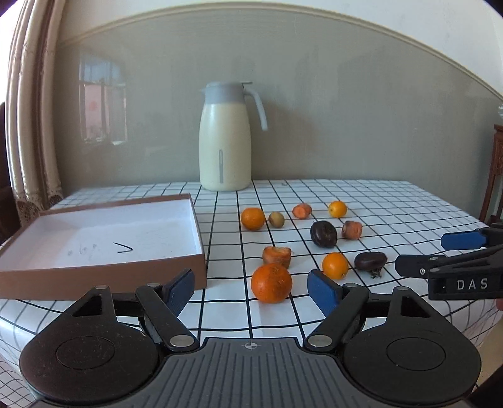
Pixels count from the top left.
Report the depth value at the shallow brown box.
Looks like 32.2 cm.
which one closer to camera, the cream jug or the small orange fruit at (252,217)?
The small orange fruit is nearer.
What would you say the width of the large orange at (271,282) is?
4.2 cm wide.
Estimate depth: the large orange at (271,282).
Looks like 22.0 cm.
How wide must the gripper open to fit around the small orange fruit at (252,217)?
Roughly 4.0 cm.
